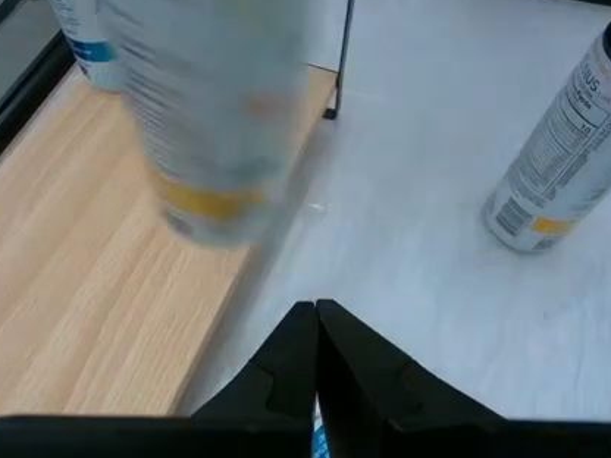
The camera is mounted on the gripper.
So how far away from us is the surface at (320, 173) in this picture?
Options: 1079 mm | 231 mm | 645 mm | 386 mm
386 mm

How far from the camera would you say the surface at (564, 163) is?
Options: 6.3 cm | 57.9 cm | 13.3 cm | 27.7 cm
27.7 cm

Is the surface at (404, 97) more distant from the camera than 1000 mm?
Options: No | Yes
No

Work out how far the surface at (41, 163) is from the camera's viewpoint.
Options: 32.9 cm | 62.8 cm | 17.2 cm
32.9 cm

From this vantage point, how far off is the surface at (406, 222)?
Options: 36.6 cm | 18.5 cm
36.6 cm

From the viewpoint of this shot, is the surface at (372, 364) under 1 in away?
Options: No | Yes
No

